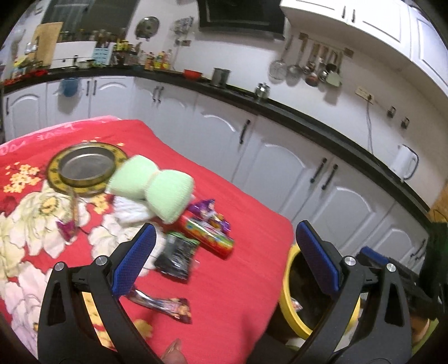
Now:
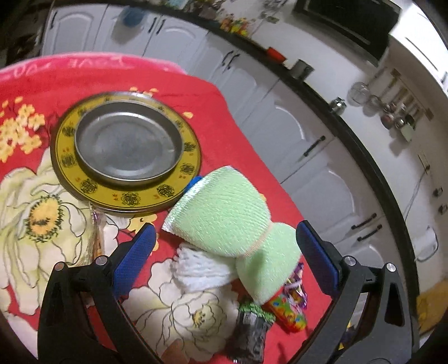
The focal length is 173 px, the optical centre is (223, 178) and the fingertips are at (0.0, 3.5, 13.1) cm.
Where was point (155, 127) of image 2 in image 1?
[100, 156]
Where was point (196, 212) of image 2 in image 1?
[118, 177]
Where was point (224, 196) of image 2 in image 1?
[130, 166]
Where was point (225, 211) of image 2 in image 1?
[131, 172]
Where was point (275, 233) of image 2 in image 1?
[161, 175]
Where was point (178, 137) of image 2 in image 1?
[114, 157]
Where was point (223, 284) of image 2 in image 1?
[145, 218]
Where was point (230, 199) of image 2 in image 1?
[133, 166]
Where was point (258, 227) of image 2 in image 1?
[149, 174]
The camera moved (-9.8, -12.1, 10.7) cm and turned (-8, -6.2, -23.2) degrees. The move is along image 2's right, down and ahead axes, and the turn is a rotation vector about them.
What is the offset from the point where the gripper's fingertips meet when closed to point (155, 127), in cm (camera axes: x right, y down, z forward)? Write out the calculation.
Same point in image 1: (100, 156)
Lens distortion: too large to triangulate
Depth: about 22.2 cm
Right of the camera: about -9.7 cm
Down from the camera: about -7.2 cm
Offset = (right, down, depth) - fingertips = (-9.7, -7.2, 22.2) - (0.0, 3.5, 13.1) = (-9.7, -10.7, 9.1) cm
Between the fingers? no
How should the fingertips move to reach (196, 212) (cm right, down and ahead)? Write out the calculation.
Same point in image 1: (118, 177)
Lens distortion: too large to triangulate
Depth: about 13.7 cm
Right of the camera = (x - centre x) * depth / focal length = (196 - 223) * 13.7 / 173 = -2.1 cm
Down from the camera = (y - centre y) * depth / focal length = (212 - 178) * 13.7 / 173 = 2.7 cm
Offset = (right, down, depth) - fingertips = (-2.1, 2.7, 13.7) - (0.0, 3.5, 13.1) = (-2.1, -0.8, 0.6) cm
Between the fingers? maybe
